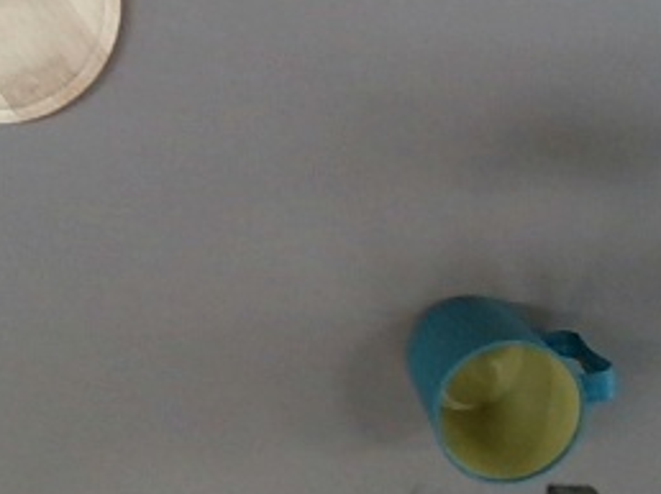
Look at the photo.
What does the cup located at <505, 392> measure across?
(A) 178 mm
(B) 115 mm
(C) 74 mm
B
Need depth of the cup located at <505, 392> from the camera.
(A) 3595 mm
(B) 600 mm
(C) 1979 mm
(D) 1089 mm
B
